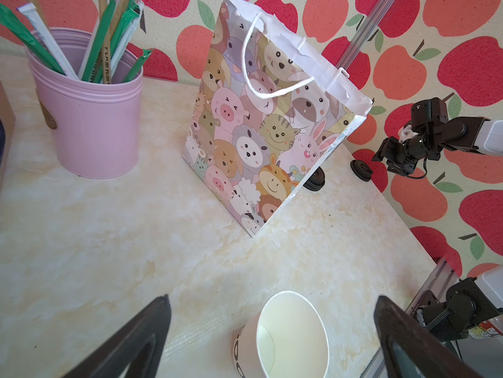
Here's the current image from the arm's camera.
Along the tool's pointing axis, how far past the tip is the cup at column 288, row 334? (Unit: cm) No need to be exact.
Around 12 cm forward.
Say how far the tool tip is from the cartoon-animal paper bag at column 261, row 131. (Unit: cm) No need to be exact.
Around 23 cm, I'd say.
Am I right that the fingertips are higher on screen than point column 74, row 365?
Yes.
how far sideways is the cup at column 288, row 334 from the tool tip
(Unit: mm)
Should be 27 mm right.
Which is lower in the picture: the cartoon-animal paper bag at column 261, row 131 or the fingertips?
The fingertips are lower in the picture.
